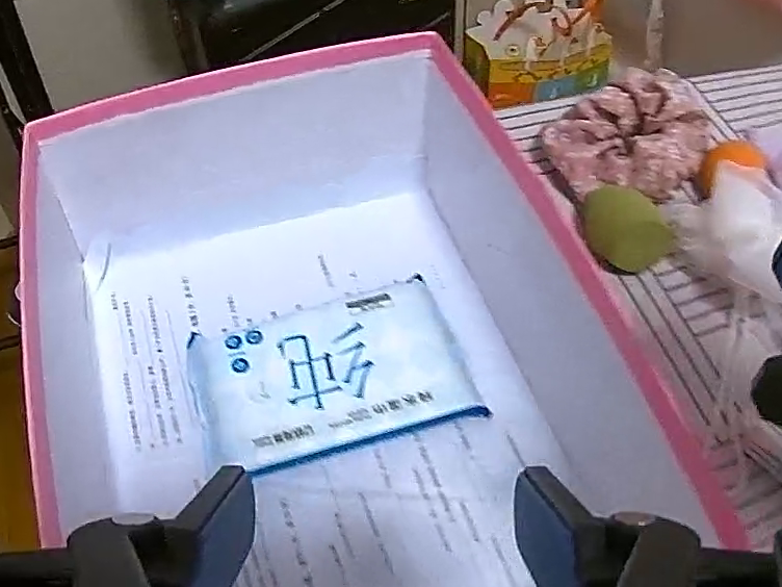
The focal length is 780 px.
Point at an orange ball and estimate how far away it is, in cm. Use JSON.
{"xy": [728, 166], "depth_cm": 37.7}
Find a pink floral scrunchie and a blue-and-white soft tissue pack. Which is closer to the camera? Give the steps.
Pink floral scrunchie: at (629, 139), depth ≈ 43.0 cm
Blue-and-white soft tissue pack: at (333, 384), depth ≈ 35.0 cm
Comparison: 35.0 < 43.0
Answer: blue-and-white soft tissue pack
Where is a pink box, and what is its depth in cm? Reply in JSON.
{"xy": [588, 285], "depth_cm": 27.6}
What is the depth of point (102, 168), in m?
0.359
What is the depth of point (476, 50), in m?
1.288
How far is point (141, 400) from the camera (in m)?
0.361
